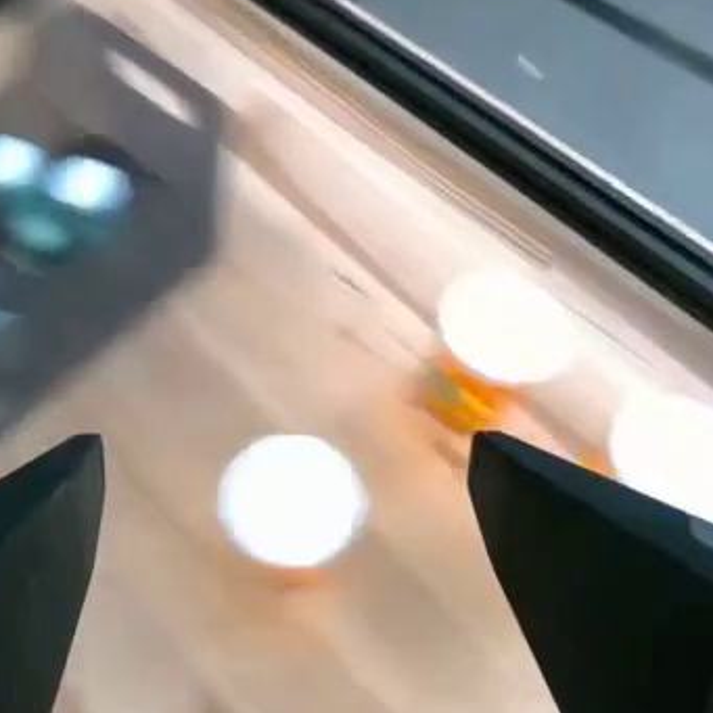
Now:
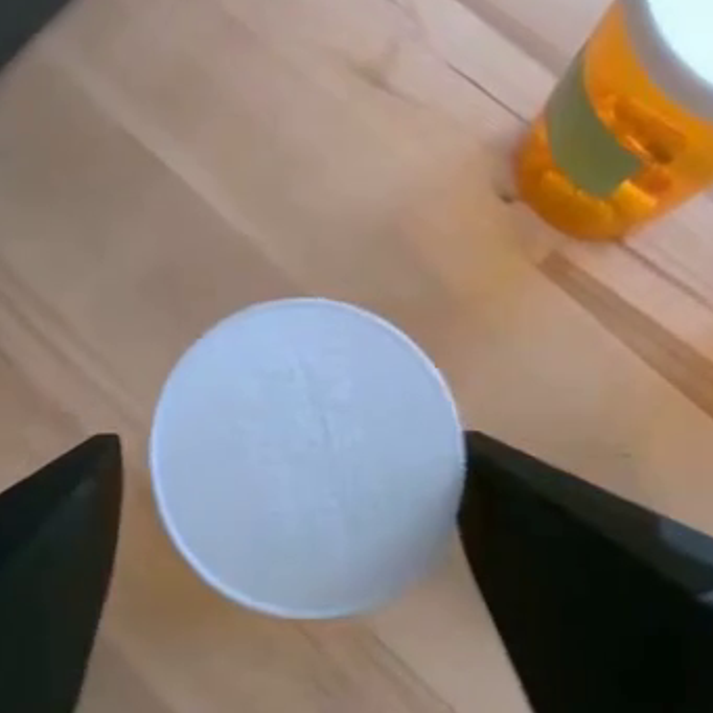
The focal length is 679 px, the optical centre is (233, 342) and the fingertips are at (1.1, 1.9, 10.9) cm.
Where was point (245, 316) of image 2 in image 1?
[271, 440]
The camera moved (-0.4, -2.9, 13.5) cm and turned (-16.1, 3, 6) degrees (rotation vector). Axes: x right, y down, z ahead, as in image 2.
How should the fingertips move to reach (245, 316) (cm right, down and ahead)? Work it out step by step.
Match in image 1: (271, 440)
Lens distortion: small
With the camera's turn undone = (271, 440) rotated by (16.1, -3, -6) degrees = (235, 246)
Parallax in y = 246 - 316 = -70 px
Pixels from centre = 246 - 342 = -96 px
Depth = (focal length · move down - pixels from centre · move ahead) / parallax = (679 · (-2.9) - (-96) · 13.5) / (-70) = (-1969.1 - (-1296)) / (-70) = -673.1 / (-70) = 9.6 cm
Right of the camera = (x - centre x) · depth / focal length = (245 - 233) · 9.6 / 679 = 0.2 cm
Down from the camera = (y - centre y) · depth / focal length = (316 - 342) · 9.6 / 679 = -0.4 cm
From the fingertips = (right, down, depth) - fingertips = (0.2, -0.4, 9.6) - (1.1, 1.9, 10.9) = (-0.9, -2.3, -1.3) cm
Would closing now pinch that exact spot? no
